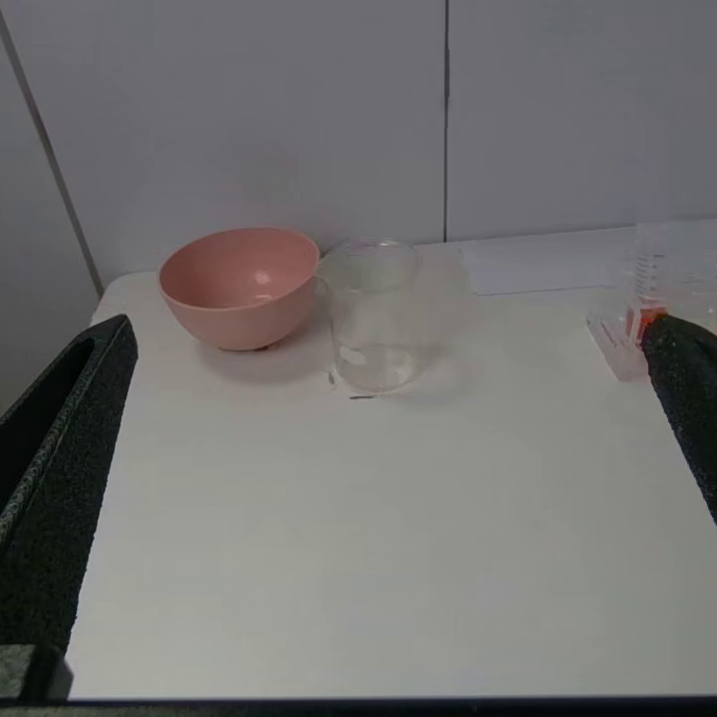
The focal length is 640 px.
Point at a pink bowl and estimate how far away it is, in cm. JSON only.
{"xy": [236, 277], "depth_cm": 64.2}
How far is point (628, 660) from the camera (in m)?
0.357
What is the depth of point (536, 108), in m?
0.636
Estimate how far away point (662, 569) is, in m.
0.396
